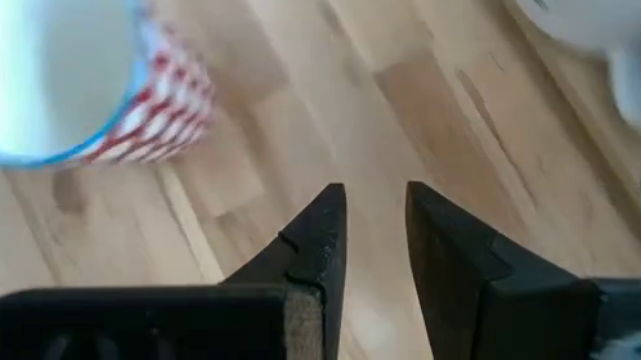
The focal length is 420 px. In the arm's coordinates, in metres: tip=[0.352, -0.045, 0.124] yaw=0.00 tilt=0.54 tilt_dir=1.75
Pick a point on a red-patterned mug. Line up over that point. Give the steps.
Red-patterned mug: at (41, 57)
Spot straight below the gripper: (380, 201)
Offset right in the picture ≈ -0.145 m
Offset up in the picture ≈ 0.061 m
Picture right, in the arm's axes = (cos(yaw), sin(yaw)) = (cos(0.00), sin(0.00)) = (1.000, 0.000)
Picture up, in the arm's axes = (-sin(yaw), cos(yaw)) = (0.000, 1.000)
Move = offset right × picture right + offset up × picture up = -0.145 × (1.000, 0.000) + 0.061 × (0.000, 1.000) = (-0.145, 0.061) m
Goal = tip + move = (0.352, -0.045) + (-0.145, 0.061) = (0.207, 0.016) m
Length of the move = √((-0.145)² + 0.061²) = 0.157 m
Lined up already (within 0.02 m)? 0.157 ≥ 0.02, so no
